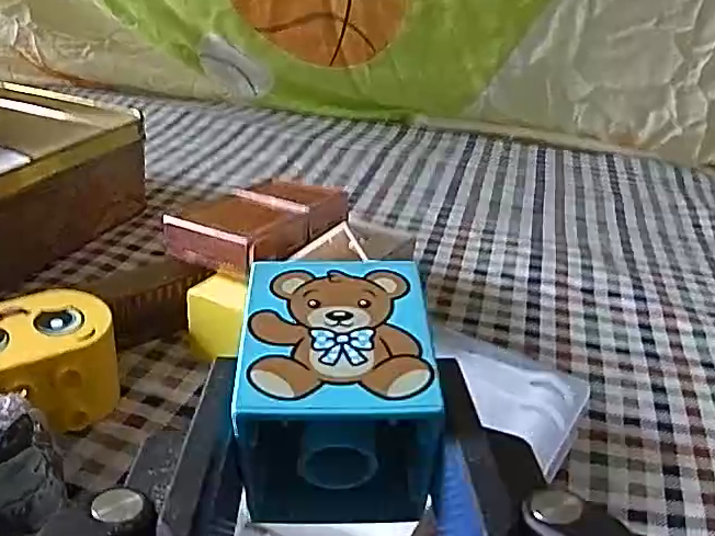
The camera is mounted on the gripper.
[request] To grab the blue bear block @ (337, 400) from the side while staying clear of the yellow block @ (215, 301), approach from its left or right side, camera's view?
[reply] Right
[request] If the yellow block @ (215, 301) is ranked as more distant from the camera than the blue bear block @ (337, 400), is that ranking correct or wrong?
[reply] Correct
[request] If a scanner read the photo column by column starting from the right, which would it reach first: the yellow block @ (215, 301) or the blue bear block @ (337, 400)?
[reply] The blue bear block
